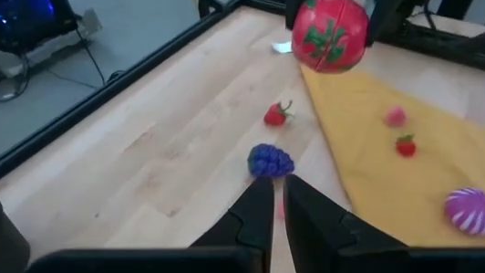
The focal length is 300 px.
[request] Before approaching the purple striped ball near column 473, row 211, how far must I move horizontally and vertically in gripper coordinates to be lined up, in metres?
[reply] The gripper should go 0.235 metres right and 0.132 metres down.
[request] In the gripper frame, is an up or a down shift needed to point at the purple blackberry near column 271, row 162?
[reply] In the tool frame, pointing straight at the purple blackberry near column 271, row 162 requires the gripper to move down.
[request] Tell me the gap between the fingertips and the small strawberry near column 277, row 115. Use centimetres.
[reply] 35.7 centimetres, roughly.
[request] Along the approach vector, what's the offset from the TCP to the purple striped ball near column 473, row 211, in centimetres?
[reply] Estimated 18.1 centimetres.
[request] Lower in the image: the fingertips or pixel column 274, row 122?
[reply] The fingertips are lower in the image.
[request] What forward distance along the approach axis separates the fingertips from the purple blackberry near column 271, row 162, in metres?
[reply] Looks like 0.246 metres.
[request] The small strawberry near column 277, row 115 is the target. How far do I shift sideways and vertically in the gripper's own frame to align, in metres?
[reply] Aligning the claw with the small strawberry near column 277, row 115 in the tool frame takes 0.028 metres right and 0.070 metres down.
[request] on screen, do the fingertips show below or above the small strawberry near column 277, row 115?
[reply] The fingertips appear below the small strawberry near column 277, row 115 in the photo.
